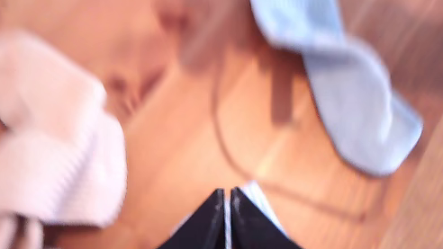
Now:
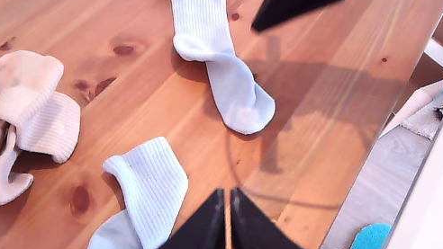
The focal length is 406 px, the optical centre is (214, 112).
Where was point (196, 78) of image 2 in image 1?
[288, 70]
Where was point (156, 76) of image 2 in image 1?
[228, 68]
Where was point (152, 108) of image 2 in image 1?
[228, 124]
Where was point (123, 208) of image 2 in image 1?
out of view
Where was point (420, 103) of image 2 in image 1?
out of view
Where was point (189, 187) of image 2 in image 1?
out of view
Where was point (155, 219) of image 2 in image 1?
out of view
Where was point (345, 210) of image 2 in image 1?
hidden
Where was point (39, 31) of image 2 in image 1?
out of view
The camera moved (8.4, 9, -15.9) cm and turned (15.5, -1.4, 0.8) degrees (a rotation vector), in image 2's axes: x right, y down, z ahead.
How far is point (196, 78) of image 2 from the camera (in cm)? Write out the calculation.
In image 1: (288, 70)
Lens distortion: small
With the camera's turn undone = (288, 70) rotated by (-15.5, 1.4, -0.8) degrees = (299, 180)
Parallax in x = 299 - 196 = 103 px
Pixels from centre = 299 - 214 = 85 px
Depth = (focal length · move right - pixels from centre · move ahead) / parallax = (406 · 8.4 - 85 · (-15.9)) / 103 = (3410.4 - (-1351.5)) / 103 = 4761.9 / 103 = 46.2 cm
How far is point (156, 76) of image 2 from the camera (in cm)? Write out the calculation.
In image 1: (228, 68)
Lens distortion: small
With the camera's turn undone = (228, 68) rotated by (-15.5, 1.4, -0.8) degrees = (238, 178)
Parallax in y = 178 - 76 = 102 px
Pixels from centre = 178 - 112 = 66 px
Depth = (focal length · move down - pixels from centre · move ahead) / parallax = (406 · 9 - 66 · (-15.9)) / 102 = (3654 - (-1049.4)) / 102 = 4703.4 / 102 = 46.1 cm
